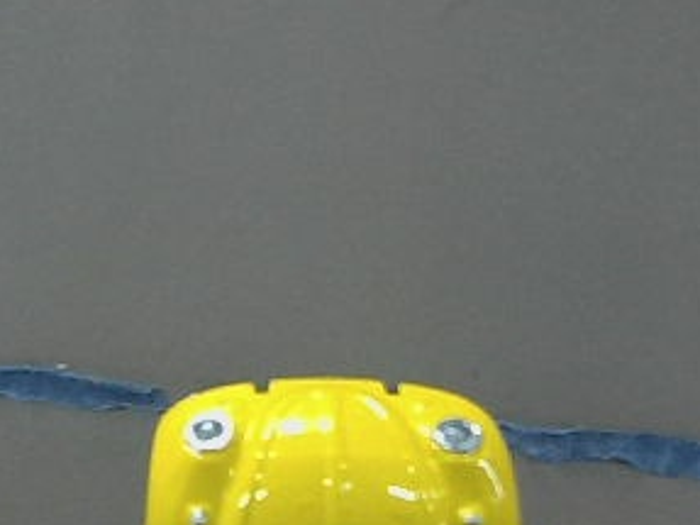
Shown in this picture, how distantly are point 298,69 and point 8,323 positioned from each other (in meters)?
0.096

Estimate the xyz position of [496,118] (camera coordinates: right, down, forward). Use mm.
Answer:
(37, -37, 290)

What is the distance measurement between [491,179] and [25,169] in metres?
0.116

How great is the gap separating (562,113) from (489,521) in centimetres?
16.8

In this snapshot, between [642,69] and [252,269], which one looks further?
[642,69]

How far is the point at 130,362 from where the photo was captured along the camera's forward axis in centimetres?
26.8

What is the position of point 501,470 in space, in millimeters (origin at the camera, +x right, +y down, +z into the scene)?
(19, 26, 149)

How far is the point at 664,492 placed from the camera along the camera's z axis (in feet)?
0.909

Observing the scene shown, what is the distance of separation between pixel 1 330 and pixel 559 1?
0.541 ft

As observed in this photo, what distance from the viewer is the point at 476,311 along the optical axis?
0.919 ft

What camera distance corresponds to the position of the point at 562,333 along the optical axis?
11.08 inches

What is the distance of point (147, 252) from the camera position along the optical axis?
0.274m

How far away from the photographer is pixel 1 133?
0.903ft

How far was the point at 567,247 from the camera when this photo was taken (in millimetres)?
286

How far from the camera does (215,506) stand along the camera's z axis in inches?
5.56

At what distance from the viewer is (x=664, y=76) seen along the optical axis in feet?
0.976

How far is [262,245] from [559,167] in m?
0.077

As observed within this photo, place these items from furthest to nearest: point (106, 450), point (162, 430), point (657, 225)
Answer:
1. point (657, 225)
2. point (106, 450)
3. point (162, 430)

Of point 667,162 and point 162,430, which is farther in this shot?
point 667,162

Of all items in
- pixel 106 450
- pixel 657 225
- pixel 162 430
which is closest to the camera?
pixel 162 430

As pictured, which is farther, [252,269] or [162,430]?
[252,269]

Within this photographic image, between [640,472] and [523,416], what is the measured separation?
30mm

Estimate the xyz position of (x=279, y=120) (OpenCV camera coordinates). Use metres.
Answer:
(-0.018, -0.036, 0.284)
